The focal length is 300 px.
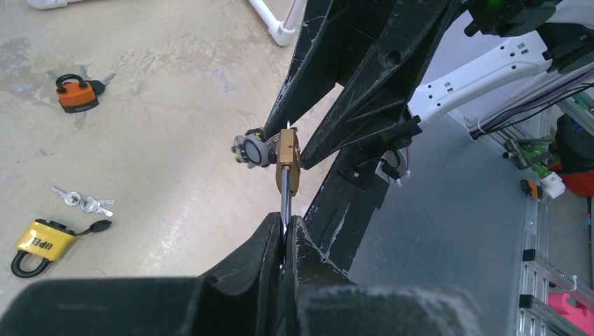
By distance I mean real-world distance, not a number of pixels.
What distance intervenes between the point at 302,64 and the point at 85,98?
0.408 m

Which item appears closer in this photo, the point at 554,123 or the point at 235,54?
the point at 235,54

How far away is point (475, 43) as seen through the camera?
665 mm

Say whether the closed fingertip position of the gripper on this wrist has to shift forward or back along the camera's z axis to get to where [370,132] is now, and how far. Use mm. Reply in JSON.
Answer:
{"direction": "forward", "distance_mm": 57}

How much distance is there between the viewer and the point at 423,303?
0.032 metres

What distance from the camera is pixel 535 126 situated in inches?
36.61

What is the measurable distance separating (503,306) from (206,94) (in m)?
0.741

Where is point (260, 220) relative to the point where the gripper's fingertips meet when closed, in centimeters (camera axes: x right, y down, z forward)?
(-6.0, 5.8, 35.2)

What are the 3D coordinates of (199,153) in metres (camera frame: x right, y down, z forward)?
(-0.169, -0.028, 0.500)

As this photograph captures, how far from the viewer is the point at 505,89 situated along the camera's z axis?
0.693m

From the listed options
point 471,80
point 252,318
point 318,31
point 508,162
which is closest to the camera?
point 252,318

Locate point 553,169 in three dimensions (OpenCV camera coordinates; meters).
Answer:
(1.344, -0.009, 1.586)

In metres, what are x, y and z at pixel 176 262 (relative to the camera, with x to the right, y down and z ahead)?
(-0.179, 0.131, 0.429)

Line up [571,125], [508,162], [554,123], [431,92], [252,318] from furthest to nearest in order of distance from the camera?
1. [554,123]
2. [571,125]
3. [508,162]
4. [431,92]
5. [252,318]

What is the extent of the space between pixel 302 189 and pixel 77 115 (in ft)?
1.221

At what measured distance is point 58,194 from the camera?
0.402 meters

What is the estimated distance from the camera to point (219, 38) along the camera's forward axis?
1.971 ft

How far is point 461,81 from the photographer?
46.4 cm

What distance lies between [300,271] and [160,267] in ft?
1.336

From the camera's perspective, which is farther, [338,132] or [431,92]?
[431,92]

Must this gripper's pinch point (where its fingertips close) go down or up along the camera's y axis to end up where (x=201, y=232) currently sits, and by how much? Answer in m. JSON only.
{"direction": "down", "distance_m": 0.070}

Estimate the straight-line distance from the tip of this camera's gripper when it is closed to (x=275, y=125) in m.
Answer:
0.067

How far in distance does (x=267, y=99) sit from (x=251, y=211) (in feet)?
0.749

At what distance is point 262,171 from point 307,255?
0.447m

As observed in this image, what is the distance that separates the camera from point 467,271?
623mm

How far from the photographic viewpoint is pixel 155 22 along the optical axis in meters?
0.556
